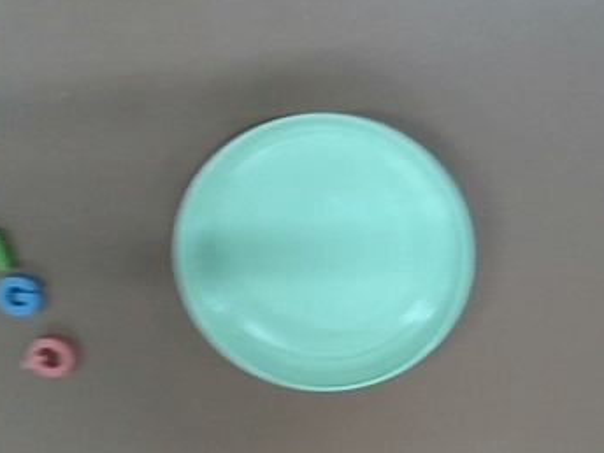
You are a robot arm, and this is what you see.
Can you estimate how far the surface at x=81, y=257 is from the surface at x=492, y=51 (millimeters)? Tell me briefly.
Somewhere around 318 mm.
Camera distance of the surface at x=492, y=51 (millimeters)? Tell me briefly.
I'd say 430 mm.
In three-dimensional space, how far apart are the surface at x=589, y=257 and the surface at x=534, y=55 (millimeters)? Tell me briefly.
Around 145 mm, point to point.
So how much further back is the surface at x=418, y=390 than the surface at x=534, y=55, then (millimeters)? Tell me briefly.
Something like 78 mm.
What's the depth of the surface at x=359, y=323 in this frame (millimeters)? Tell me briefly.
The depth is 490 mm.
Find the distance between the surface at x=589, y=257 and the camera. I need it in millimeters. Tell me briefly.
The depth is 463 mm.
From where this photo was taken, how far away is the surface at x=388, y=148 (millimeters)? Tell me briefly.
I'd estimate 443 mm.
